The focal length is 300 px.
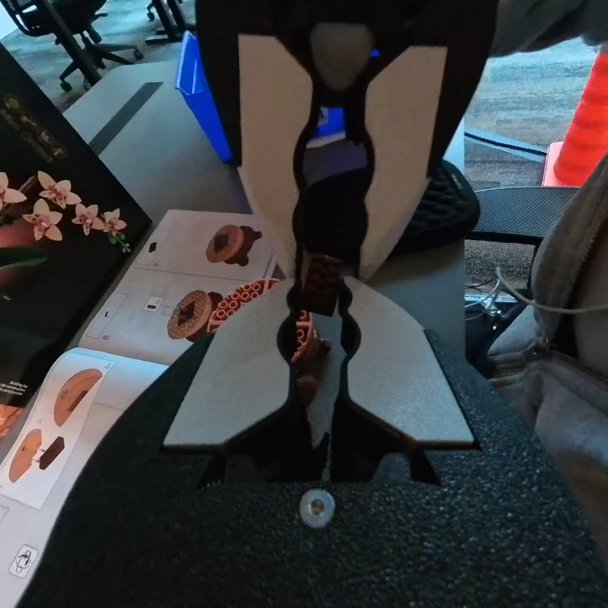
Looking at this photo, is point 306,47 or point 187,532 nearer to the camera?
point 187,532

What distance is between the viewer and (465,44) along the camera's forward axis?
0.094 metres

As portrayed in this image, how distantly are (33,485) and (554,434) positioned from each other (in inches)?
14.31

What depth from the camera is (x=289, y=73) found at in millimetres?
101

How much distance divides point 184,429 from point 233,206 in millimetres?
354

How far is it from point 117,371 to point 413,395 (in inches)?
11.37

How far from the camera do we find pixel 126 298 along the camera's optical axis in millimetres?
336

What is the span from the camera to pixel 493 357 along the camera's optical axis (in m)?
0.243

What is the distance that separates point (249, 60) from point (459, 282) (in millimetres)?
240

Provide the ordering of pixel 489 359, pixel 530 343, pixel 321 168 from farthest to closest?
pixel 321 168
pixel 489 359
pixel 530 343

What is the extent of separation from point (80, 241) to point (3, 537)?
0.250m

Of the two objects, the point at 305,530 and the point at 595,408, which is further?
the point at 595,408

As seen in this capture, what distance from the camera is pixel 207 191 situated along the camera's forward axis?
40.8 centimetres

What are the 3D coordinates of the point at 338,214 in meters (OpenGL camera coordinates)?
(0.039, 0.097, -0.316)

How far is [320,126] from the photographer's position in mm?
393

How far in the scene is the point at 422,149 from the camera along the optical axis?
10.9 cm

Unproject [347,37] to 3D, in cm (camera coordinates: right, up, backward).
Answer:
(1.7, 9.9, -10.8)

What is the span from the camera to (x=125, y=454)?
64 millimetres

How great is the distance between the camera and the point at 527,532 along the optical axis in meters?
0.048

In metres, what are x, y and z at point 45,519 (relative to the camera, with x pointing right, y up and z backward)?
(-0.193, -0.161, -0.237)

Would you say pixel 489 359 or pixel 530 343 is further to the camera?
pixel 489 359

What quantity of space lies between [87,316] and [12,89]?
203 millimetres

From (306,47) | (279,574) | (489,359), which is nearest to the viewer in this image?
(279,574)
